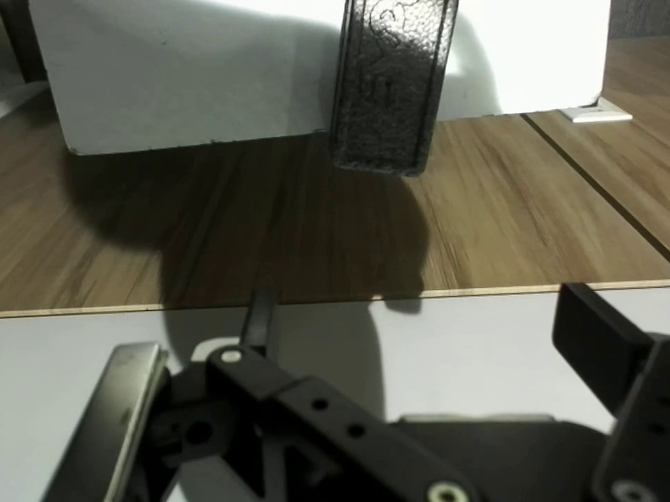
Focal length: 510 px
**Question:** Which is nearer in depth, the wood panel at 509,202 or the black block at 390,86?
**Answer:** black block

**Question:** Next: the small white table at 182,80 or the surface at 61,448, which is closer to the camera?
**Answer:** small white table at 182,80

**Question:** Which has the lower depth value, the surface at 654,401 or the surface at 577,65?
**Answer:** surface at 654,401

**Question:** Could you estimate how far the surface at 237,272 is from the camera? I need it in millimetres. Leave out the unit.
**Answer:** 490

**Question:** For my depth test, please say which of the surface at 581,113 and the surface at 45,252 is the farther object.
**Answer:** surface at 581,113

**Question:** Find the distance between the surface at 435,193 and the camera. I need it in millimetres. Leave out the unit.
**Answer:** 593

